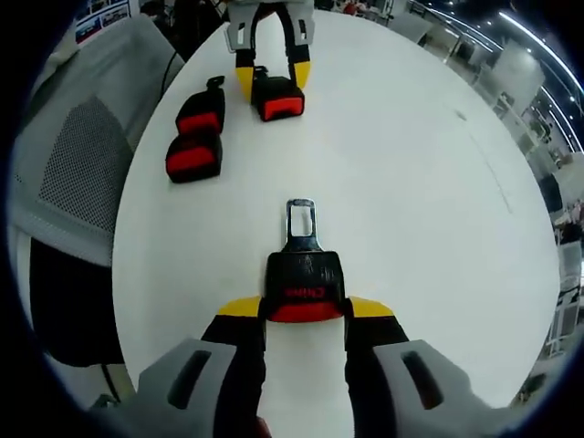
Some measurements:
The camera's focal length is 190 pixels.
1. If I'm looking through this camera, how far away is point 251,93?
about 0.191 m
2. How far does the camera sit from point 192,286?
about 0.128 m
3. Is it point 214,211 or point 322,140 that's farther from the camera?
point 322,140
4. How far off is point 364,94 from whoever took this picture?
about 0.246 m
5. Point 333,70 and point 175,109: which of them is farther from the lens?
point 333,70
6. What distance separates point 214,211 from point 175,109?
about 0.189 m
